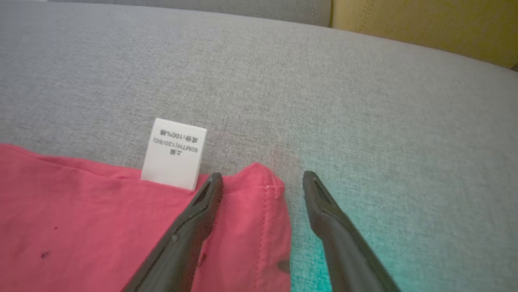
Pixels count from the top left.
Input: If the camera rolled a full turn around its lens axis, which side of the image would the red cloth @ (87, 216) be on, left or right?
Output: Left.
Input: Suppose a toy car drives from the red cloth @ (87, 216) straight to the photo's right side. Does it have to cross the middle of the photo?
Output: Yes.
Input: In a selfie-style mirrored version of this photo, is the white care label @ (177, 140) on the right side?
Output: Yes.
